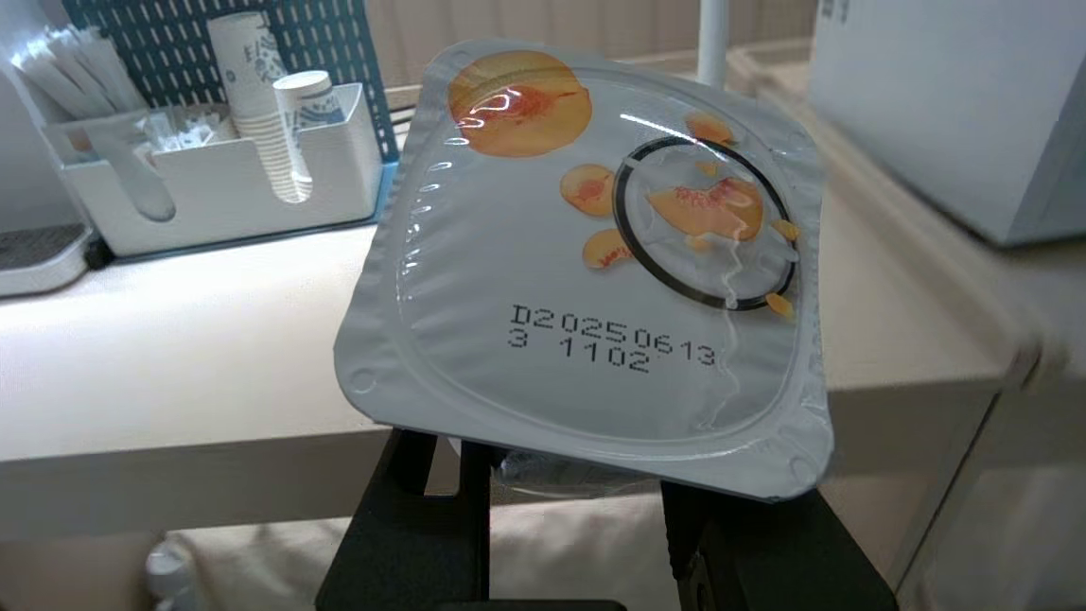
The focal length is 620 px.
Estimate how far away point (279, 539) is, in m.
0.727
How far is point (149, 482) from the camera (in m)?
0.438
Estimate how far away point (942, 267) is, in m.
0.427
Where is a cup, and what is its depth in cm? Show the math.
Position in the image: (251, 67)
Edges: (220, 72), (279, 55)
Size in the image = sqrt((279 - 220)^2 + (72 - 55)^2) = 61 px
Real size: about 5.9 cm
Distance = focal length * real size / size in the image = 620 * 5.9 / 61 = 60.0 cm
